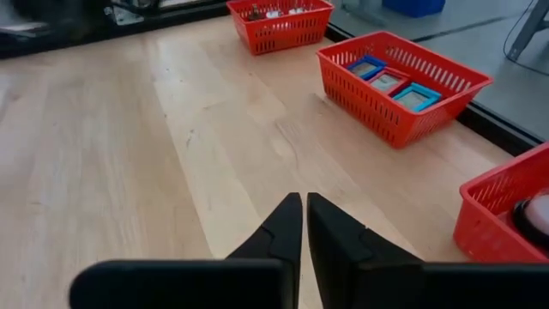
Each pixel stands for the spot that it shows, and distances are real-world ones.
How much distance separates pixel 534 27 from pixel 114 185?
272.9 centimetres

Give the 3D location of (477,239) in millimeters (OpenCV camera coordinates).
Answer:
(135, 55, 185)

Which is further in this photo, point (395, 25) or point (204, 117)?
point (395, 25)

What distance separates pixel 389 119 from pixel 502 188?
108mm

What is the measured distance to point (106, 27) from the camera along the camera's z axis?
20.42 inches

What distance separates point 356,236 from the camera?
0.227ft

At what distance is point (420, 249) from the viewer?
8.35 inches

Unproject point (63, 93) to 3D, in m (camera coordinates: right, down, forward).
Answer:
(-0.302, -0.089, 0.394)

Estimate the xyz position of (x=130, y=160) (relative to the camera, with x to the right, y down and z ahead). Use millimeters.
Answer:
(-153, 4, 294)

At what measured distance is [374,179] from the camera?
264mm

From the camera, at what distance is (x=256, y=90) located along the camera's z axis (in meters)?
0.382

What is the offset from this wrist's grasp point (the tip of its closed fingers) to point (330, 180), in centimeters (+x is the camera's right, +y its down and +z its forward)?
(4.1, 0.4, 15.6)

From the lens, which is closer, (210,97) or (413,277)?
(413,277)

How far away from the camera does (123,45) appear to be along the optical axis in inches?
20.06

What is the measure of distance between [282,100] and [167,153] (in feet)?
0.508

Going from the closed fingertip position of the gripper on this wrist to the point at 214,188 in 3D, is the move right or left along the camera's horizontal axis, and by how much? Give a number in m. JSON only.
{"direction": "left", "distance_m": 0.069}

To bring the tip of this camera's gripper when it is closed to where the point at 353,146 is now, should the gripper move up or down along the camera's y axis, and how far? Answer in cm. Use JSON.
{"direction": "up", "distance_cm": 2.9}

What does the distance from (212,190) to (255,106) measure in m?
0.139

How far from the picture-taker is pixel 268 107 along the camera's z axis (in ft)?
1.152

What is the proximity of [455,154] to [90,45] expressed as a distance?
61.6 cm

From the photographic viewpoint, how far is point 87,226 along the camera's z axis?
238 mm

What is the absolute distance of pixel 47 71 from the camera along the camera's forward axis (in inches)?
17.53

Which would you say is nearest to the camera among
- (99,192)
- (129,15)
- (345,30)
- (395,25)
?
(99,192)

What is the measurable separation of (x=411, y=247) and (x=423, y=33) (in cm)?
276.6

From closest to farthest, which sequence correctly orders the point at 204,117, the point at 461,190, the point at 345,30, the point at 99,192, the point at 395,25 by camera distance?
the point at 461,190
the point at 99,192
the point at 204,117
the point at 345,30
the point at 395,25

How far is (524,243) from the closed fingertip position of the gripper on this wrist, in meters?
0.139
